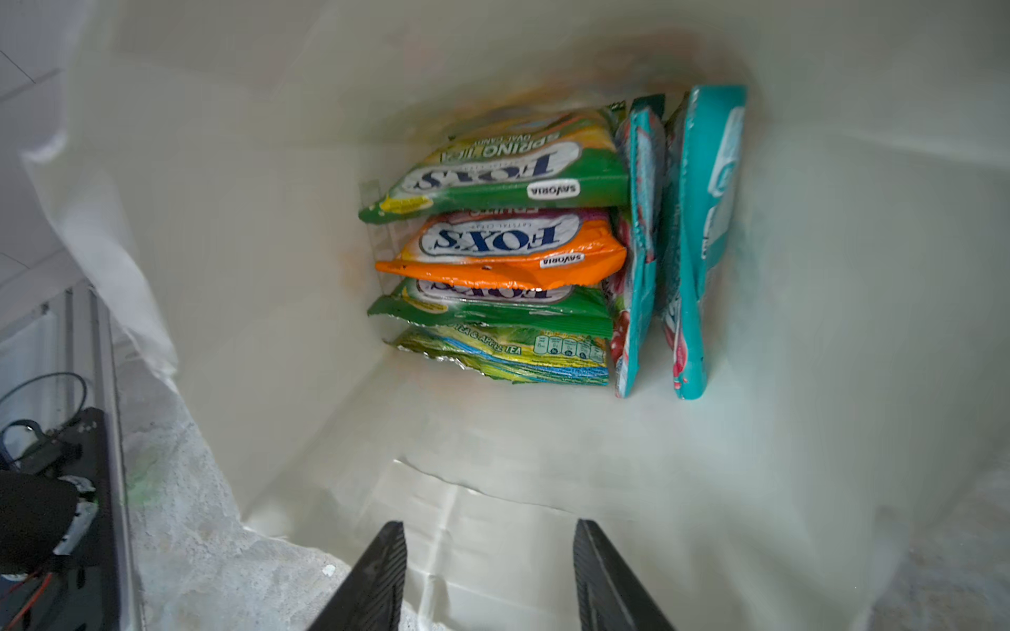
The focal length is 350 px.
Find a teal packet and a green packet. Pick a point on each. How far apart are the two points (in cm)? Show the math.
Teal packet: at (706, 123), depth ≈ 14.0 cm
Green packet: at (569, 309), depth ≈ 19.2 cm
Offset in the image plane ≈ 7.8 cm
Depth offset = 19.2 - 14.0 = 5.2 cm
Straight-line distance = sqrt(offset in the image plane^2 + depth offset^2) = sqrt(7.8^2 + 5.2^2) = 9.4 cm
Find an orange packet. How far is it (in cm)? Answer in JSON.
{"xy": [517, 248], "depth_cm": 20.0}
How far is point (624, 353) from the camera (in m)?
0.186
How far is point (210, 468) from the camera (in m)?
0.308
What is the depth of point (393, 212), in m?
0.205
